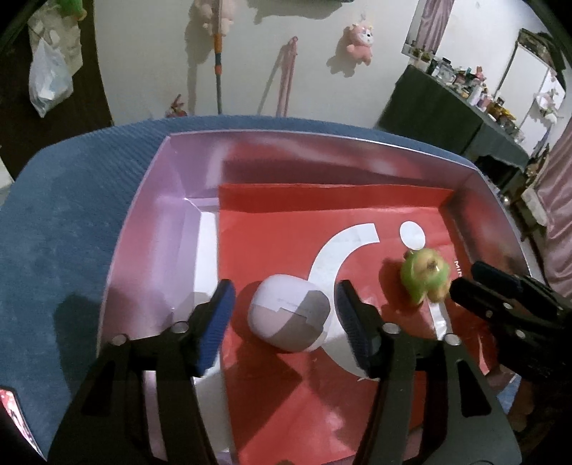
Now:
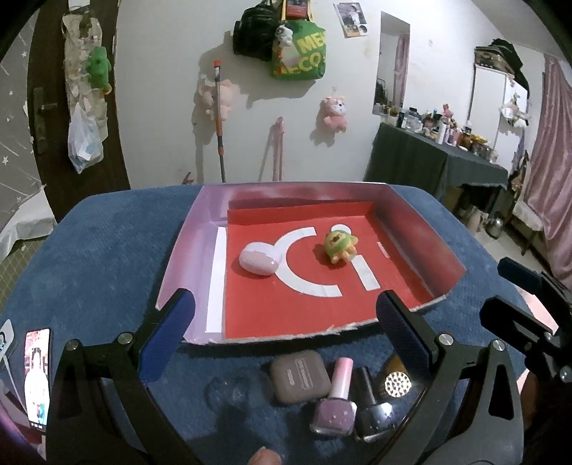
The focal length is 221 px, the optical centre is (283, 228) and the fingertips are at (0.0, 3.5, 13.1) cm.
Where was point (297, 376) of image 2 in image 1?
out of view
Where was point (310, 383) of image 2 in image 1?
out of view
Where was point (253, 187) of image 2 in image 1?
[266, 137]
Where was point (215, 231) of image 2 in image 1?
[195, 219]
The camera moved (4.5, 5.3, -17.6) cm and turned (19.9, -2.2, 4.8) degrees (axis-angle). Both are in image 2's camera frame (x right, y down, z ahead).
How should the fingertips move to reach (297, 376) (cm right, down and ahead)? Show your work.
Same point in image 1: out of view, so can't triangulate
Depth: about 15.9 cm
Right of the camera: about 1.2 cm
Down from the camera: about 12.7 cm
From the fingertips = (right, down, depth) - fingertips = (1.2, 12.7, 15.9) - (0.0, 3.5, 13.1) = (1.2, 9.2, 2.8) cm
If I closed now, would that point be between the fingertips? no
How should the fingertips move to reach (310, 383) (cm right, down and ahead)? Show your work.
Same point in image 1: out of view, so can't triangulate
Depth: about 15.4 cm
Right of the camera: about 2.3 cm
Down from the camera: about 13.2 cm
From the fingertips = (right, down, depth) - fingertips = (2.3, 13.2, 15.4) - (0.0, 3.5, 13.1) = (2.3, 9.7, 2.3) cm
If I closed now, would that point be between the fingertips? no
